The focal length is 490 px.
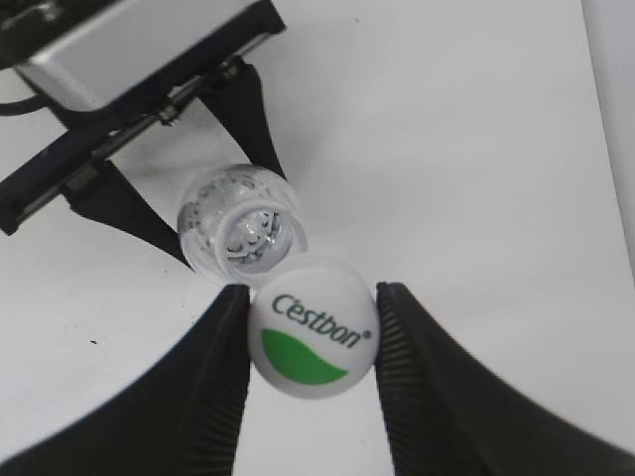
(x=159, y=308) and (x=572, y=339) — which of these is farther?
(x=572, y=339)

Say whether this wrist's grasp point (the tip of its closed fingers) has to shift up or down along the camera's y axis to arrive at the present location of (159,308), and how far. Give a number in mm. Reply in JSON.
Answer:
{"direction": "down", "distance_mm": 32}

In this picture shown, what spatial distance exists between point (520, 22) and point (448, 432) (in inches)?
14.01

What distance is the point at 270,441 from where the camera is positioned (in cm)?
33.7

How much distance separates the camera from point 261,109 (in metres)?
0.240

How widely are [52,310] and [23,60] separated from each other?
0.215m

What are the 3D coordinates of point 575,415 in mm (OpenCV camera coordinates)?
(201, 153, 384)

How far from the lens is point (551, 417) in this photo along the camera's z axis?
68 mm

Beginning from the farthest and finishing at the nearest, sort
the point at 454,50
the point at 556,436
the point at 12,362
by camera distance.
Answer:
the point at 454,50 → the point at 12,362 → the point at 556,436

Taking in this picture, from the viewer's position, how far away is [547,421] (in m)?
0.066

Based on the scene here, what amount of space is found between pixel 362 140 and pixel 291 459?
0.227m

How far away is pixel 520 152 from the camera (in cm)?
35.9

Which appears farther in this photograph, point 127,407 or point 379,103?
point 379,103

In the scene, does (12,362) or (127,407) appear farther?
(12,362)

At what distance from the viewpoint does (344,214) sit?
0.337m

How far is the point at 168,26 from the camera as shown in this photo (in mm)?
146

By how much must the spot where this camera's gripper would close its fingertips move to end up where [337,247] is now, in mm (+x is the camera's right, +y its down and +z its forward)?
(14, -6, 216)

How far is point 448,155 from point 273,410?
0.217 m

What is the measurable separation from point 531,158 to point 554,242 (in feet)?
0.219

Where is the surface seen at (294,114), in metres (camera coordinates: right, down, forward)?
(-0.017, -0.070, 0.324)

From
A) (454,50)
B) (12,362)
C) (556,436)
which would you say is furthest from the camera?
(454,50)

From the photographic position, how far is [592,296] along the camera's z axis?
0.380 meters

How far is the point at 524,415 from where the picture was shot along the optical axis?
0.068 m

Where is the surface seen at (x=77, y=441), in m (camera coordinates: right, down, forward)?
(-0.031, 0.028, 0.062)

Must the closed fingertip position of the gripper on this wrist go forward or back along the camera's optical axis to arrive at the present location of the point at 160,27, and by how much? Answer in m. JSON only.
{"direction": "forward", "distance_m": 0.023}

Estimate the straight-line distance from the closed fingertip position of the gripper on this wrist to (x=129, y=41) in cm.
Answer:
9.5

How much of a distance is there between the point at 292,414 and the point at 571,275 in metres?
0.234
